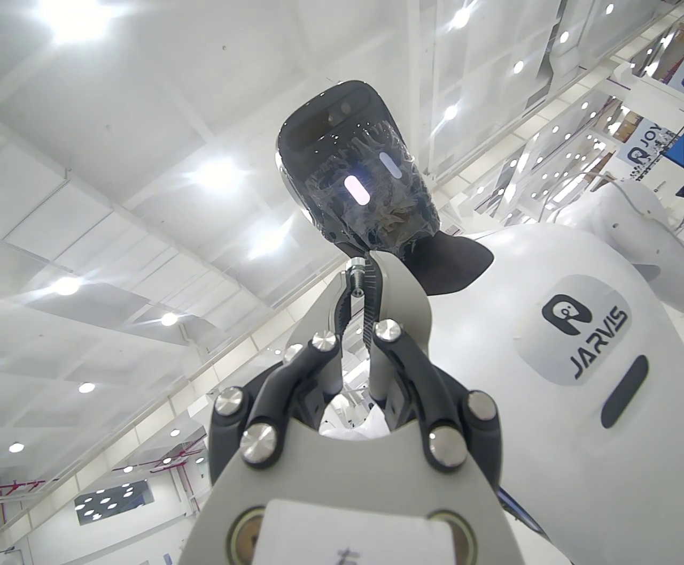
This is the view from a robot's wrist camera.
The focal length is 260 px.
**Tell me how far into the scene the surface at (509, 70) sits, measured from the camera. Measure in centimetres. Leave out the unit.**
395

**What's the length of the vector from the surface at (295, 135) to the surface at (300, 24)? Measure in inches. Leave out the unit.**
129

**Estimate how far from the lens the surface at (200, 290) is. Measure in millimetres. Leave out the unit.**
4203

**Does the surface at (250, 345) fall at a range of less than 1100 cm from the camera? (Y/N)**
Y.

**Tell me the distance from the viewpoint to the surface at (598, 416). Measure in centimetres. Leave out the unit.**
18

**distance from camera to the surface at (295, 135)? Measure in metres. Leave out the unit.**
0.28

